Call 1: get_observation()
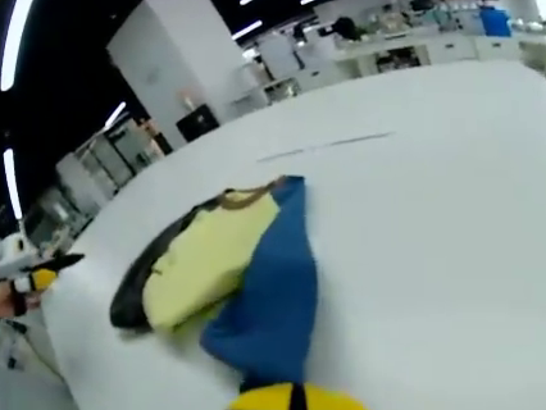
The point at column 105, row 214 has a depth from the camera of 135.5 cm.
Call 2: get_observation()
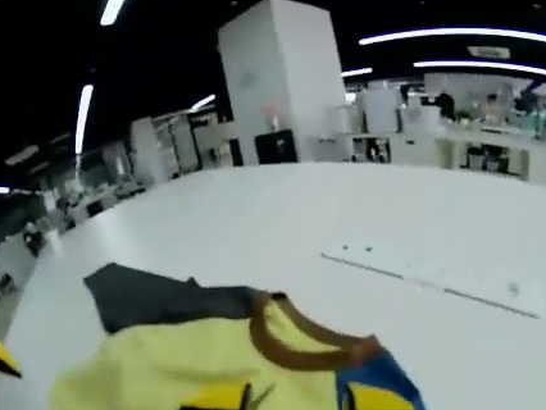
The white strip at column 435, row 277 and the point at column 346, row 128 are 247.1 cm apart.
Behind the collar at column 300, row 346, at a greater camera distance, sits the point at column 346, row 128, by 231.0 cm.
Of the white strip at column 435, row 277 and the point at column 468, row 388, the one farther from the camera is the white strip at column 435, row 277.
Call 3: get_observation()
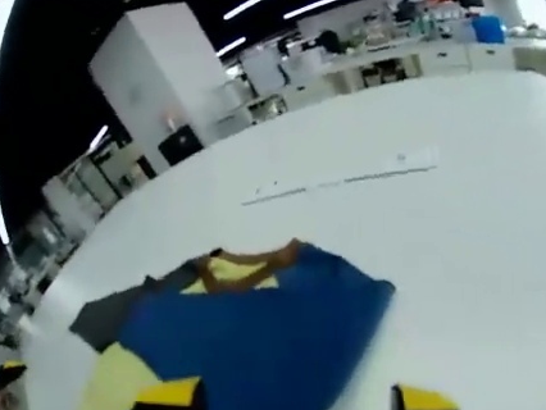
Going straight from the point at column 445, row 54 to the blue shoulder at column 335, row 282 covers 217.9 cm.
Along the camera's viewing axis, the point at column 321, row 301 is 19.1 cm out.
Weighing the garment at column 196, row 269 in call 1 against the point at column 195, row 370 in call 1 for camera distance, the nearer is the point at column 195, row 370 in call 1.
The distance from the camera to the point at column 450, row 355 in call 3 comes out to 11.3 cm.
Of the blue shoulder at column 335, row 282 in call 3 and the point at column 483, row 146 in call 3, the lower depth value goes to the blue shoulder at column 335, row 282 in call 3.
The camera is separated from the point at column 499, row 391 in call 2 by 10.5 cm.
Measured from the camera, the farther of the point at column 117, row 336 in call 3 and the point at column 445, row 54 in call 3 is the point at column 445, row 54 in call 3.
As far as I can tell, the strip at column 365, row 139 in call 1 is 41.5 cm from the camera.
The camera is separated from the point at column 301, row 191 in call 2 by 69.6 cm.
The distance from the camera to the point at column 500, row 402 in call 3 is 7.1 cm.
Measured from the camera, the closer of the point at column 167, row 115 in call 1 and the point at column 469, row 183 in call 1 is the point at column 469, row 183 in call 1.
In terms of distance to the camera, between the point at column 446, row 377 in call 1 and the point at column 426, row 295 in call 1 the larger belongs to the point at column 426, row 295 in call 1.
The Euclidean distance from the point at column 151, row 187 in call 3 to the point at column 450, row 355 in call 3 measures 126.1 cm.
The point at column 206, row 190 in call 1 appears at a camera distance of 60.0 cm.
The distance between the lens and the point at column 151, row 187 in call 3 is 116.7 cm.
